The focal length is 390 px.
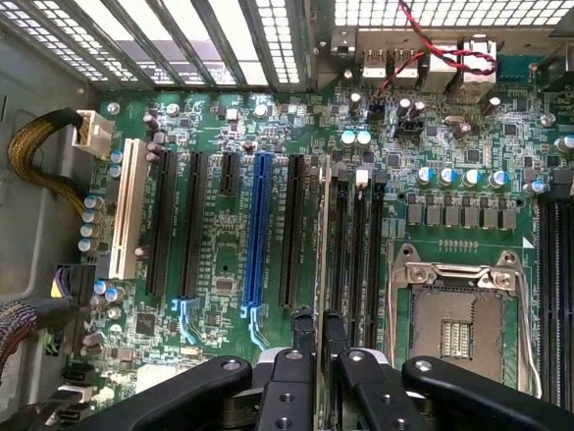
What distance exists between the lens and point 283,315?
0.23 metres

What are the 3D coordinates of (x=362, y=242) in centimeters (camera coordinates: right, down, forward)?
(4.4, 1.6, 22.3)

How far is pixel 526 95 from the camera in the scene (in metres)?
0.23

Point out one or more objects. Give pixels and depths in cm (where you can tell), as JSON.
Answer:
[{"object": "ram", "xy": [322, 233]}, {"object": "empty processor socket", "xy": [457, 317], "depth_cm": 21.3}, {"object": "motherboard", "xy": [217, 282], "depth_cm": 23.2}]

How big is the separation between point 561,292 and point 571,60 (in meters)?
0.12

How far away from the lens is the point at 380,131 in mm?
234

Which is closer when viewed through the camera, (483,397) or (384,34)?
(483,397)

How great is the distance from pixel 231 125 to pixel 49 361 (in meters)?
0.18

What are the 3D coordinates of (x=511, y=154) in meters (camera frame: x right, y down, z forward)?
(0.131, -0.035, 0.224)

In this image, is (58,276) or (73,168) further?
(73,168)

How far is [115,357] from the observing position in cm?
23.4

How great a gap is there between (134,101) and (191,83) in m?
0.04

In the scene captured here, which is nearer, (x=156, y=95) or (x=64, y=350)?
(x=64, y=350)

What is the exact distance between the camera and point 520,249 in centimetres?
21.6

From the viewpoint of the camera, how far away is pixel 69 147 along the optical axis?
24.0 cm

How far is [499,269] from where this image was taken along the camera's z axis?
0.21 metres

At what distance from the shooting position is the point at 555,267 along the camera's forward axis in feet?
0.69

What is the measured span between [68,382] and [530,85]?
33.0 cm
